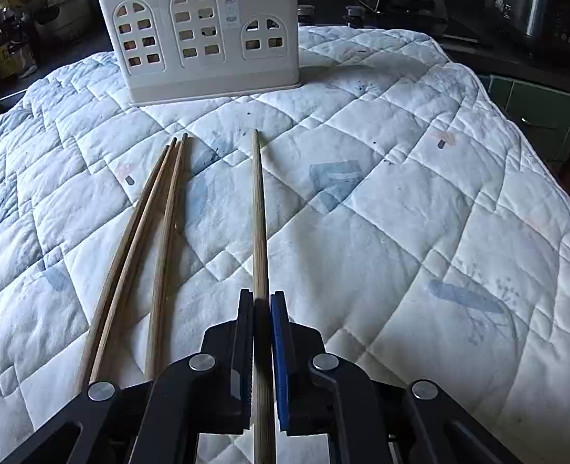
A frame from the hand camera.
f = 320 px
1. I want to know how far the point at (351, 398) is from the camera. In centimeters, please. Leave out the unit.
6.5
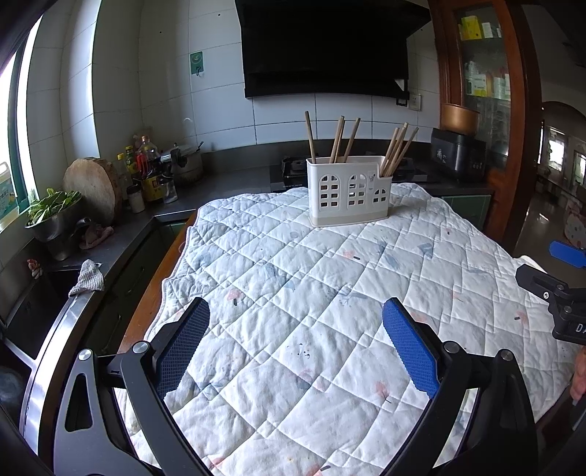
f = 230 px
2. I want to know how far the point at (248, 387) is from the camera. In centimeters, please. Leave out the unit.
20.8
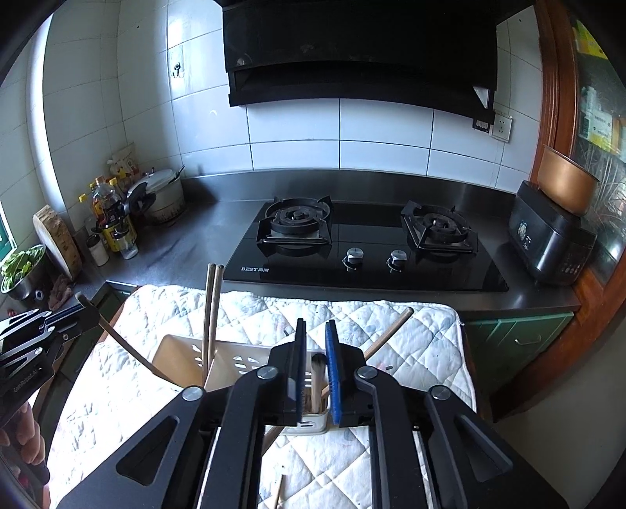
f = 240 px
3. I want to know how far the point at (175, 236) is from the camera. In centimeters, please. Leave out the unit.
75.1
